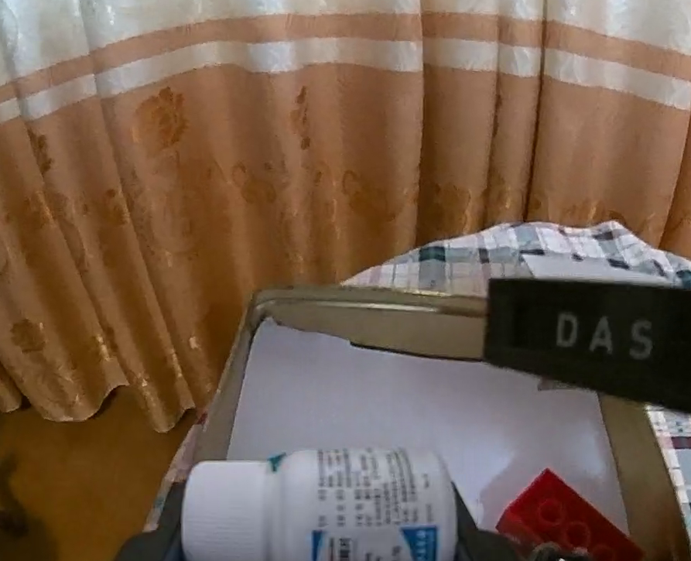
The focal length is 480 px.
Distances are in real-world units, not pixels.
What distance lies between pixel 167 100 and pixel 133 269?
11.44 inches

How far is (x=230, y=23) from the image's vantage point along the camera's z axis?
0.49m

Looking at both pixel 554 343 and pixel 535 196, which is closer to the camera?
pixel 554 343

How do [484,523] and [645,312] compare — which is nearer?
[645,312]

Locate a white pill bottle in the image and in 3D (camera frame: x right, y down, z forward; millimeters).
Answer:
[330,525], at (-2, 45, 80)

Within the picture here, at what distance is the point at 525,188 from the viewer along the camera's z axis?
53.8cm

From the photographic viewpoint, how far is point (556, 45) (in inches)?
16.91

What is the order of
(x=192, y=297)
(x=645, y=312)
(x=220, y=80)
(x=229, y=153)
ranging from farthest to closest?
(x=192, y=297) > (x=229, y=153) > (x=220, y=80) > (x=645, y=312)

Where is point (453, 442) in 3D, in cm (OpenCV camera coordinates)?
(5.5, 7.9, 22.1)

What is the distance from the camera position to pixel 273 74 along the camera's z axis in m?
0.47

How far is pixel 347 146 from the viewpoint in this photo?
581 millimetres

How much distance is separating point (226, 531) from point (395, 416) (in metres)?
0.16

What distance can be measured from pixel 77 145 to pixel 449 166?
1.604ft

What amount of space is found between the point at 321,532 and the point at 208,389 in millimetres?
774

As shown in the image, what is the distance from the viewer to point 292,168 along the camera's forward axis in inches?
20.90

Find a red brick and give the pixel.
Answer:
[570, 544]

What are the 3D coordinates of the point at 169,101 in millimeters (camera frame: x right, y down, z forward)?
(-214, -235, 542)

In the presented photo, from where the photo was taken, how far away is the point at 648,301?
0.217ft

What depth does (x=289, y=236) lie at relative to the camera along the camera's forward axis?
586 mm
